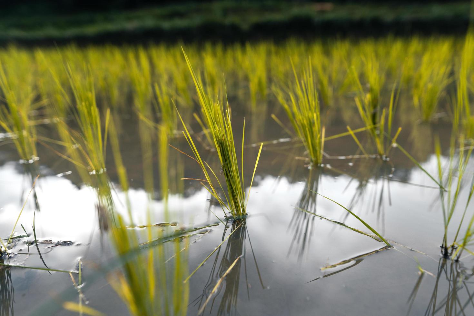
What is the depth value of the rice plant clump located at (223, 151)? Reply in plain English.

The camera is 0.61 m from the rice plant clump located at (223, 151).

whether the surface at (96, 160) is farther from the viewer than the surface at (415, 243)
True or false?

true

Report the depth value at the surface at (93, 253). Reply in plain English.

Roughly 0.59 m from the viewpoint.

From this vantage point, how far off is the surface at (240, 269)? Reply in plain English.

Its depth is about 0.56 m.

